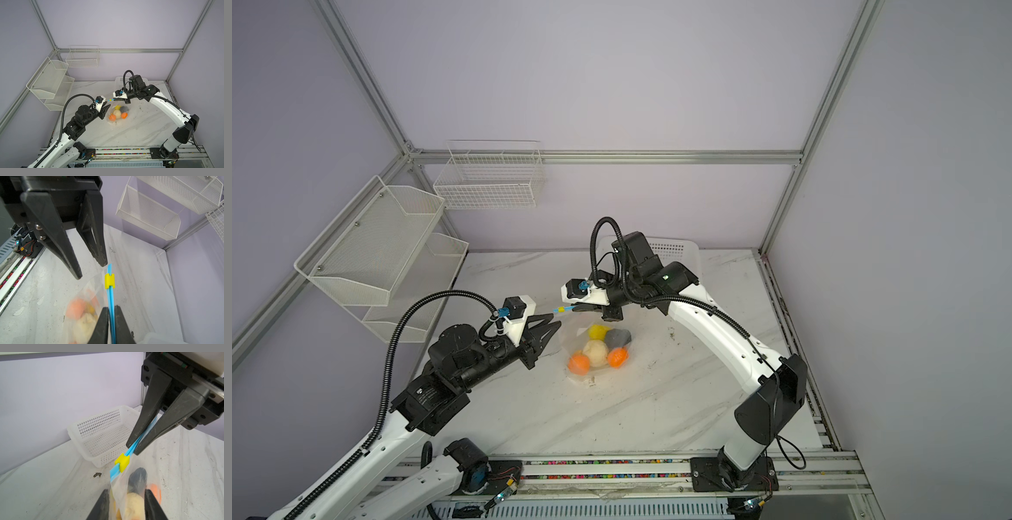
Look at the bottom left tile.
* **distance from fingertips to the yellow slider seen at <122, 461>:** 29 mm
